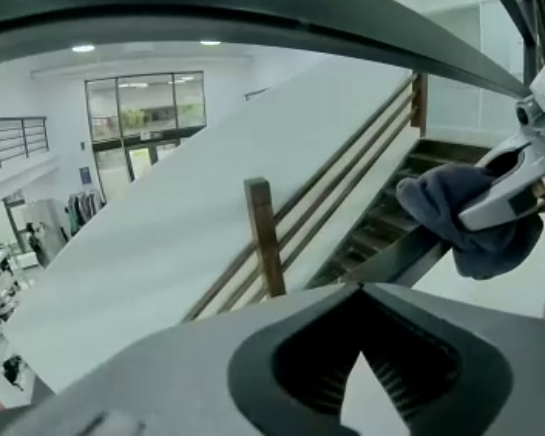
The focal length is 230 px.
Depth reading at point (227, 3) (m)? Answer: ~0.15 m
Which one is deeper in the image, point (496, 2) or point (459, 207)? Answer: Point (496, 2)
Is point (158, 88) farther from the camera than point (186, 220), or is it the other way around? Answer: Point (158, 88)
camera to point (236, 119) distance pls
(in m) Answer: ~1.45 m
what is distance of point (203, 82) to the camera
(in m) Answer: ~6.69 m
